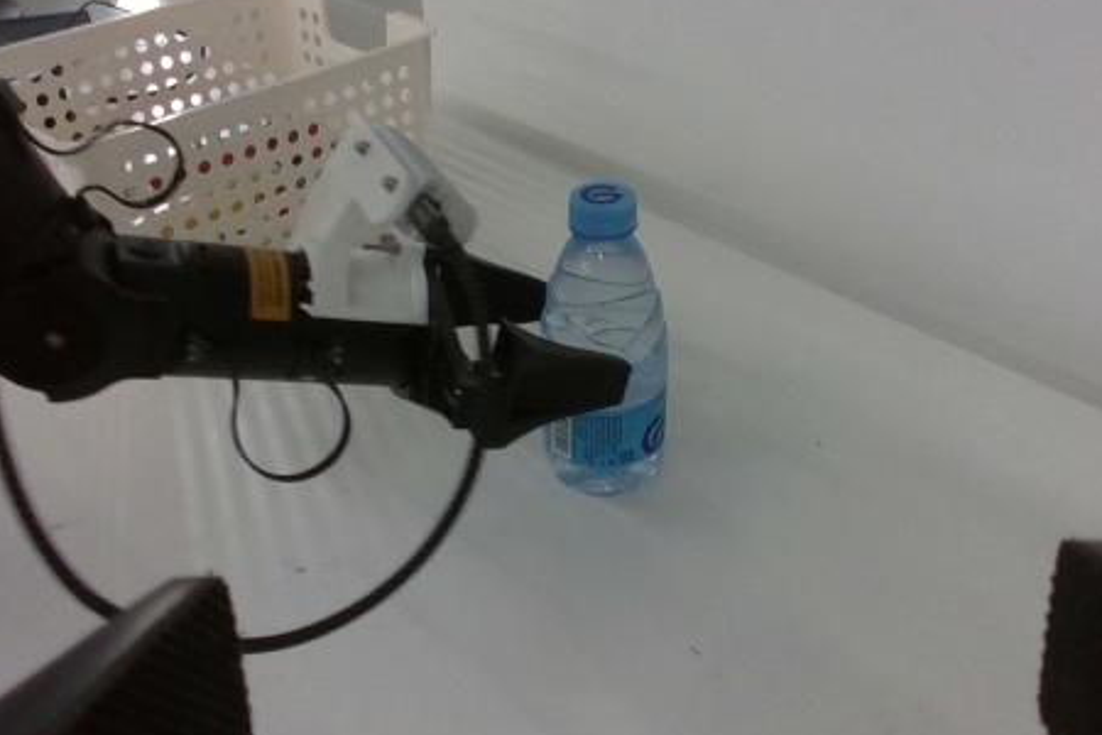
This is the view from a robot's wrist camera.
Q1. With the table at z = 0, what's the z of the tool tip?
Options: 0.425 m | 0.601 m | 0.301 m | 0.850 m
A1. 0.301 m

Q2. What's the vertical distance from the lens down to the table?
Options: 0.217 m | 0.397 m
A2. 0.397 m

